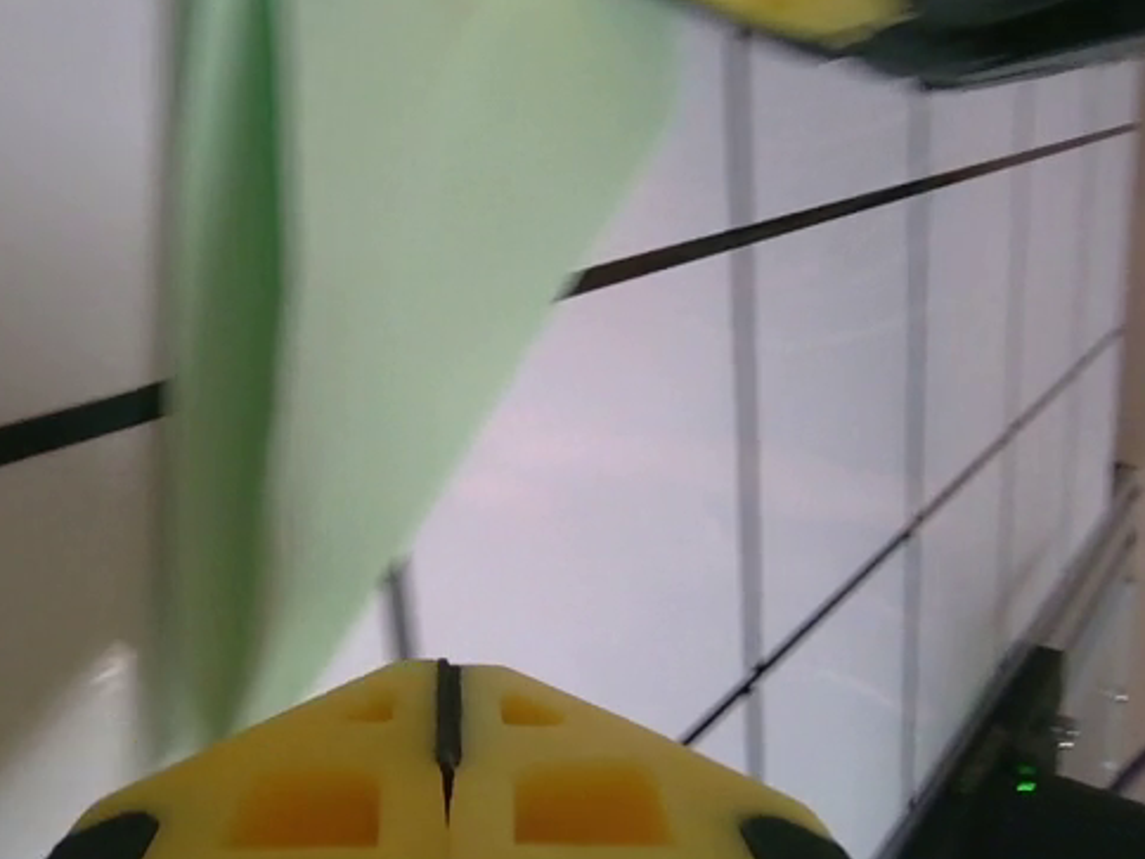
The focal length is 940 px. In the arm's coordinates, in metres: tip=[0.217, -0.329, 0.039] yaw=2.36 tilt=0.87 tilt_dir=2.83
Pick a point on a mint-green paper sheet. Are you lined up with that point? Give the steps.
Mint-green paper sheet: pixel (422, 102)
Going straight down, the gripper lands at: (267, 629)
Error right in the image ≈ 0.025 m
Error up in the image ≈ 0.066 m
Image right, in the arm's axes = (cos(yaw), sin(yaw)) = (cos(2.36), sin(2.36)) = (-0.710, 0.704)
Image up, in the arm's axes = (-sin(yaw), cos(yaw)) = (-0.704, -0.710)
Move = error right × image right + error up × image up = 0.025 × (-0.710, 0.704) + 0.066 × (-0.704, -0.710) = (-0.064, -0.029) m
New position = tip + move = (0.217, -0.329) + (-0.064, -0.029) = (0.153, -0.358) m
Distance to move = √((-0.064)² + (-0.029)²) = 0.070 m
Lined up (within 0.02 m)? 0.070 ≥ 0.02, so no
